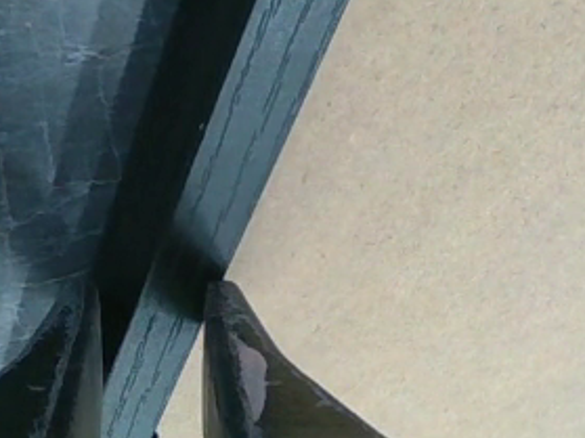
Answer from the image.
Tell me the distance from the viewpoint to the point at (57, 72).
119 mm

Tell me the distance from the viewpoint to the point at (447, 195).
174 mm

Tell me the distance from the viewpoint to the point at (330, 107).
142 mm

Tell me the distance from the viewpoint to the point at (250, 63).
122 mm

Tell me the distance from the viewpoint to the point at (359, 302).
184 mm

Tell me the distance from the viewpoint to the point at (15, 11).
109 mm

